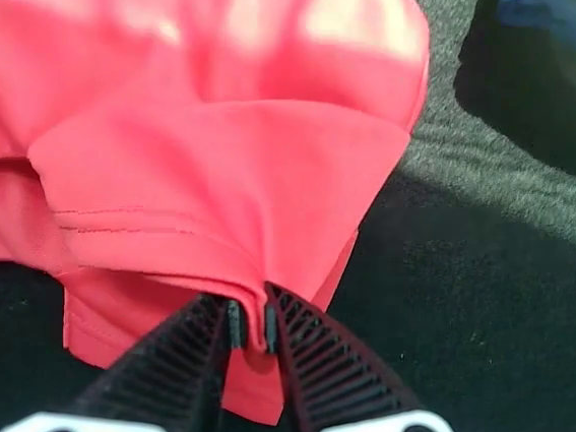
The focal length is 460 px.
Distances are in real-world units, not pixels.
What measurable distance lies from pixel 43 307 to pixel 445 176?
202 millimetres

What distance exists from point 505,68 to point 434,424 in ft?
0.59

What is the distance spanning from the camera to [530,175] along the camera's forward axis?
0.22 metres

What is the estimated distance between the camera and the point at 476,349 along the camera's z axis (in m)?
0.23

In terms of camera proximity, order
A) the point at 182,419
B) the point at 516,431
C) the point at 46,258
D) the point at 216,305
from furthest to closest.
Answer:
the point at 516,431 > the point at 46,258 > the point at 216,305 > the point at 182,419

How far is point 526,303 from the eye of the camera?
23.0 centimetres

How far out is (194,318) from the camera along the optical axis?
0.369 feet

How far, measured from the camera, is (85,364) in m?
0.23

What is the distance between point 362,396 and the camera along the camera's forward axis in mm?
88

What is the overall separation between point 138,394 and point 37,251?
130 mm

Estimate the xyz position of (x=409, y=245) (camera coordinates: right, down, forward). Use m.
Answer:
(0.059, 0.014, 0.221)

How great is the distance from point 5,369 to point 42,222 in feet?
0.30

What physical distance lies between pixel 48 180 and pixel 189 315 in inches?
3.09

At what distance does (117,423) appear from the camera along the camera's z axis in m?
0.08

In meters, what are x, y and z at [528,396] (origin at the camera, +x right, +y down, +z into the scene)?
(0.126, 0.095, 0.240)

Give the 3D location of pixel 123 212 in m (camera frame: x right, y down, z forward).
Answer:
(-0.054, -0.001, 0.150)

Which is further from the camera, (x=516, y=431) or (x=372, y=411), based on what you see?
(x=516, y=431)

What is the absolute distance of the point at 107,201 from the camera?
15.1cm

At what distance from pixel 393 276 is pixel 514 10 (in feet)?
0.42

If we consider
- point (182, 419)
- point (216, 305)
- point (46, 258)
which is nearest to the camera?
point (182, 419)

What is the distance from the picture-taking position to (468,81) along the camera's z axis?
0.21m

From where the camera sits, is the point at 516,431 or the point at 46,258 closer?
the point at 46,258

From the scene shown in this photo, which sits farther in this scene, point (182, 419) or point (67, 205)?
point (67, 205)
